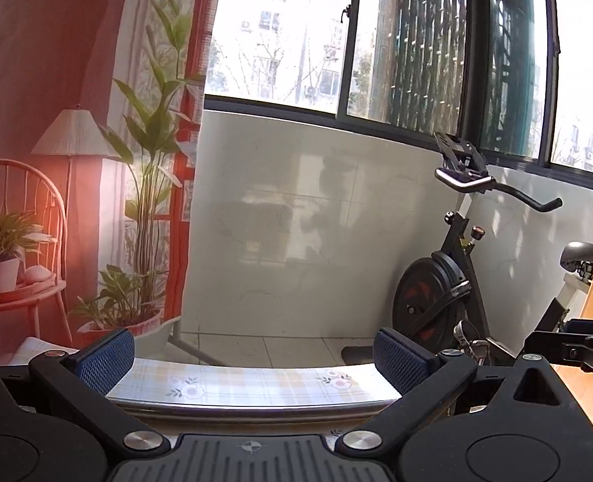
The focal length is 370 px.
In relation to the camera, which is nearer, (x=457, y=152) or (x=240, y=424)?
(x=240, y=424)

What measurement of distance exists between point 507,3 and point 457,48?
0.453 meters

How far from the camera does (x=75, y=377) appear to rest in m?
0.075

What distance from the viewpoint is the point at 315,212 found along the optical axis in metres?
1.610

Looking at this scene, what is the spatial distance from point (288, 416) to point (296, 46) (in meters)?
1.508

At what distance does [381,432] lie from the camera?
0.211 ft

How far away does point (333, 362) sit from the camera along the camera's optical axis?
5.309ft

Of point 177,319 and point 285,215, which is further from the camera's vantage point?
point 285,215

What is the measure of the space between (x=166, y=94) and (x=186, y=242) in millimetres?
527

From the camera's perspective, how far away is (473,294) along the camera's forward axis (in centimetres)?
122.8

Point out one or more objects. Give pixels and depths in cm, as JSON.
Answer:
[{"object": "yellow-checked table", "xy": [249, 382], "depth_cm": 61.0}, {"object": "long steel pole", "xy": [254, 407], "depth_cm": 50.2}]

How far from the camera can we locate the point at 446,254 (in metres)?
1.419

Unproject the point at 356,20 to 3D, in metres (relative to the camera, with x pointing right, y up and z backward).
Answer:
(0.311, 1.037, -1.529)

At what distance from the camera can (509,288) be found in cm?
135.8

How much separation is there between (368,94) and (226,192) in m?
0.843

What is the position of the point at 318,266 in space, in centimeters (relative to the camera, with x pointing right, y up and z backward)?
(9.8, -11.4, -168.2)

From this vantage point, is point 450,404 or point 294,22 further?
point 294,22

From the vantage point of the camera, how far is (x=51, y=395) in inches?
2.68
